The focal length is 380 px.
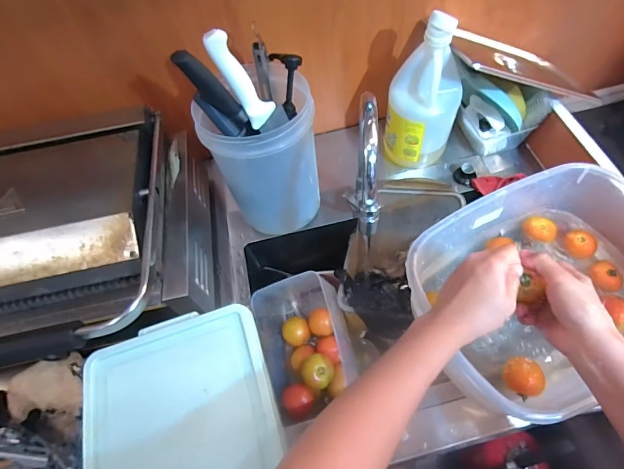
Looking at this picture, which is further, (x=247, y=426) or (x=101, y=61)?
(x=101, y=61)

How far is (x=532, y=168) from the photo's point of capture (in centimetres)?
68.6

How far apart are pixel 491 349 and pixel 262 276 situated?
0.42 m

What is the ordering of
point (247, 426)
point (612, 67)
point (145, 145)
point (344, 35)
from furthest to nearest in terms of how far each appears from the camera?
point (612, 67) > point (344, 35) > point (145, 145) > point (247, 426)

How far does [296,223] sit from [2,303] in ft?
1.31

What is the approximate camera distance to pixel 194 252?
56.3 cm

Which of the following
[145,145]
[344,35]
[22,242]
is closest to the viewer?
[22,242]

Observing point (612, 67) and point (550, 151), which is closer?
point (550, 151)

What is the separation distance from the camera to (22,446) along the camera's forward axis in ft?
1.62

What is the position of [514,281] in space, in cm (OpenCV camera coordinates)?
(20.5, 4.7, 36.9)

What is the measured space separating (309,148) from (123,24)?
314mm

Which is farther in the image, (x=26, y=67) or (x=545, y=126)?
(x=545, y=126)

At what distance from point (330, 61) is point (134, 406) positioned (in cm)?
58.2

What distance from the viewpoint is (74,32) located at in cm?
54.9

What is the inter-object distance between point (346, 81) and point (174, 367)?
1.777 ft

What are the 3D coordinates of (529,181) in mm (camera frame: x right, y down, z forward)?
(295, -71, 495)

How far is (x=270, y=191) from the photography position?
58.3cm

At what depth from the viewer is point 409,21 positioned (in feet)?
2.04

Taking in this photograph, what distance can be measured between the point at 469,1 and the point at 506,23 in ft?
0.34

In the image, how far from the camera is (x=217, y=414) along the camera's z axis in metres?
0.41

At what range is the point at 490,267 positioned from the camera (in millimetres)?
359

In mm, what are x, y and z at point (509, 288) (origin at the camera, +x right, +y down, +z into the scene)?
(195, 53, 360)

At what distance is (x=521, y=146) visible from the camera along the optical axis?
706 mm
